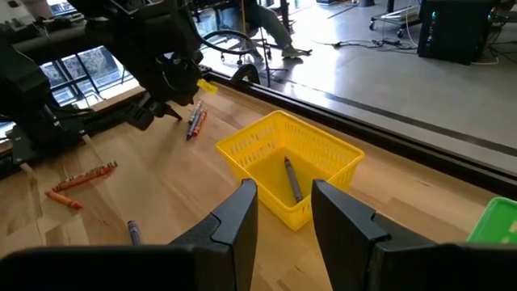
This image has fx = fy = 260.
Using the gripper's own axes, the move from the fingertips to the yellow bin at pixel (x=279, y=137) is 1cm right, 7cm down and 28cm forward.
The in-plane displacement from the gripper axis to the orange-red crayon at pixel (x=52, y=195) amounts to 33cm left and 16cm down.
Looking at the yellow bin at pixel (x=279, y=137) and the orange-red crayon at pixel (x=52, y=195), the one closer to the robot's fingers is the yellow bin.
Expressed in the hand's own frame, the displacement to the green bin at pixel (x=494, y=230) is 18cm right, 9cm down and 8cm forward.
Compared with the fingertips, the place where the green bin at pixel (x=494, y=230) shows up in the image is lower.
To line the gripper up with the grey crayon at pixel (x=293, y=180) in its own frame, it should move 3cm right and 10cm down.
